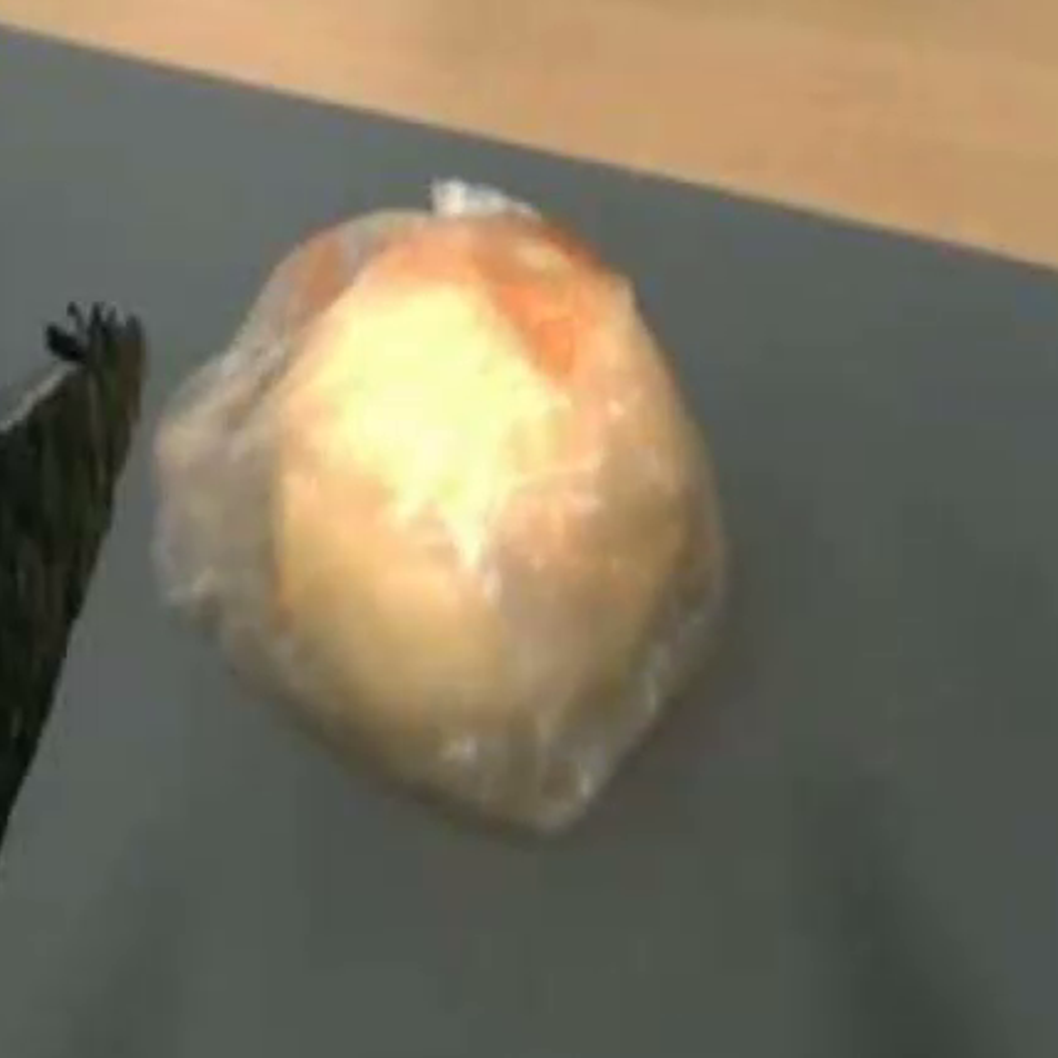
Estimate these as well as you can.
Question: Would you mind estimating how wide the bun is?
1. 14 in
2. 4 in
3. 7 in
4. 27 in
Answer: 2. 4 in

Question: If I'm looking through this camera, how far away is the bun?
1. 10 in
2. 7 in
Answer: 2. 7 in

